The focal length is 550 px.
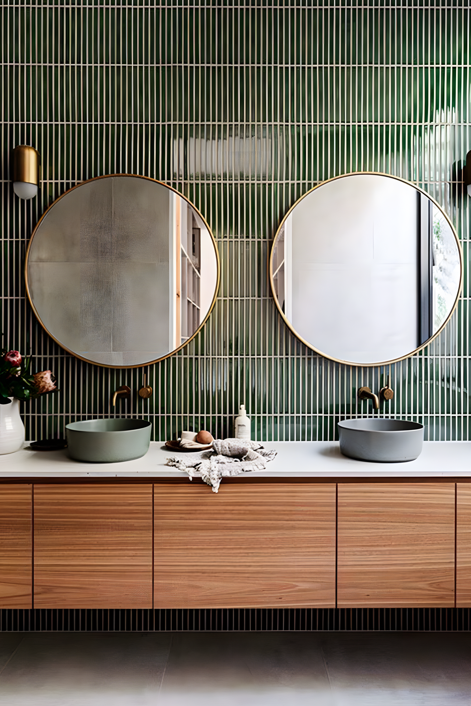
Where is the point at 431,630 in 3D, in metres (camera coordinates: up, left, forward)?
(-1.24, -0.88, 2.50)

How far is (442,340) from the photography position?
2.51 meters

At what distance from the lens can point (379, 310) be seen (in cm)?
248

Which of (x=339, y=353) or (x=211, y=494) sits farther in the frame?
(x=339, y=353)

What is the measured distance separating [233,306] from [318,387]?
536mm

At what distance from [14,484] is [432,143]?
2.26 metres

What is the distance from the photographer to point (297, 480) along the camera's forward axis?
2.03 meters

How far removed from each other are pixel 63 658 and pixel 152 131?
229cm

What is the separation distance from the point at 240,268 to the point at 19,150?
1.08 m

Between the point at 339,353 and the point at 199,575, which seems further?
the point at 339,353

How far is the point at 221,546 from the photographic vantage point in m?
2.02

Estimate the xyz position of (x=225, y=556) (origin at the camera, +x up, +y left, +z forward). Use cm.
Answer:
(-74, 4, 202)

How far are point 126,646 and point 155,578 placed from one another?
0.59 m

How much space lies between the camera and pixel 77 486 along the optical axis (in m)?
2.03

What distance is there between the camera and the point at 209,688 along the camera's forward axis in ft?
6.91

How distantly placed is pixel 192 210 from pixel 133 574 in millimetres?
1514

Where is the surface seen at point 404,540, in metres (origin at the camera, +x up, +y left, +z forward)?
(-0.68, -0.61, 2.02)

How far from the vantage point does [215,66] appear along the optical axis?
245cm

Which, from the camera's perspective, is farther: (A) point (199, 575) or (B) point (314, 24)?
(B) point (314, 24)

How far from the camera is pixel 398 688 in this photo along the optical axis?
2.11 meters

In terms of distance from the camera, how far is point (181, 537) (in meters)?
2.03
